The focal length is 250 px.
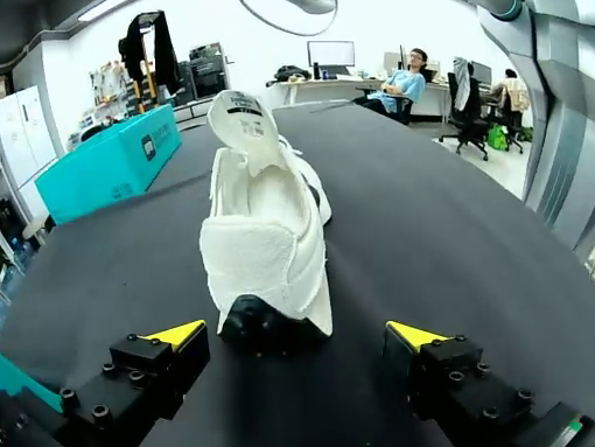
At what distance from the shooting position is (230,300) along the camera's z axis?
0.13 meters

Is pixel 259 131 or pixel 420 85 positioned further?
pixel 420 85

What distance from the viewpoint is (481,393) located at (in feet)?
0.14

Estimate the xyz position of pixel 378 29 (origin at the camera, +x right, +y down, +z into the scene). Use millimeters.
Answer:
(1095, -2656, 2455)

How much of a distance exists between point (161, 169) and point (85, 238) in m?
0.26

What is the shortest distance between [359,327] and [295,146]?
0.42m

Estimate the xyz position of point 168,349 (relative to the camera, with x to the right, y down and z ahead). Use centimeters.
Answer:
(-4.3, 4.1, 6.6)

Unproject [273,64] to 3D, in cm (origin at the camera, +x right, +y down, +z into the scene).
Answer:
(-29.6, -197.6, 259.9)

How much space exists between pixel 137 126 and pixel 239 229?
48.2 centimetres

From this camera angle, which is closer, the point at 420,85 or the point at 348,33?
the point at 420,85

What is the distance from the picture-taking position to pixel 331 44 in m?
2.48

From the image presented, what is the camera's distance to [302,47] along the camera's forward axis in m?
2.52

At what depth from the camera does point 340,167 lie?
1.349 ft

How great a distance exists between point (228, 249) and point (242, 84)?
3.16 metres

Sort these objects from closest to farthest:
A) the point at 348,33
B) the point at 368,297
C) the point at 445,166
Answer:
1. the point at 368,297
2. the point at 445,166
3. the point at 348,33

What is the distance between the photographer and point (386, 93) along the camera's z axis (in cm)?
202.0

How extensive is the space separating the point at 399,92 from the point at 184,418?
254.2 cm

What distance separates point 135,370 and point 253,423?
0.378 feet

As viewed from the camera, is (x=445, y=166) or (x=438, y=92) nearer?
(x=445, y=166)

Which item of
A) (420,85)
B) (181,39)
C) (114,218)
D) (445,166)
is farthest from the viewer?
(181,39)

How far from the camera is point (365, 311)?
191 millimetres

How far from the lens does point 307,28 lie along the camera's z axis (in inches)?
94.07

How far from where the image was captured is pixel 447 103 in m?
3.17
